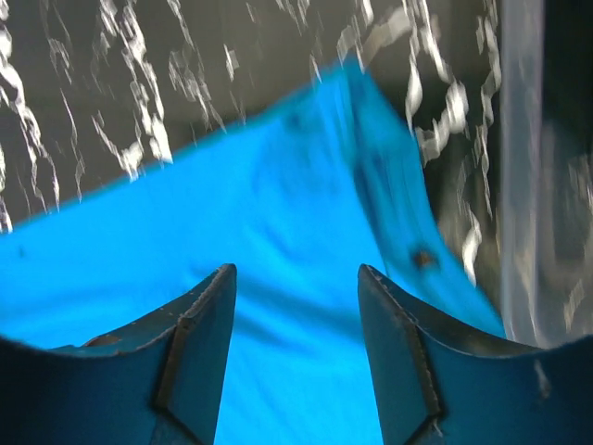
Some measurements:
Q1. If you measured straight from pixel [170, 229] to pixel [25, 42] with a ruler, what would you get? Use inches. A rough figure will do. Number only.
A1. 8

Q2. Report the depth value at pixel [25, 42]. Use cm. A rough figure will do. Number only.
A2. 31

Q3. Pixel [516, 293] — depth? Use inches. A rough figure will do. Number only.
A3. 9

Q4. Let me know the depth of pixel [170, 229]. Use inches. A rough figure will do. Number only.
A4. 12

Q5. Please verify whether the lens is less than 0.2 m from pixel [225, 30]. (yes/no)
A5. no

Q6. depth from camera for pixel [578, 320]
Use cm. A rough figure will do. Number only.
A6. 23

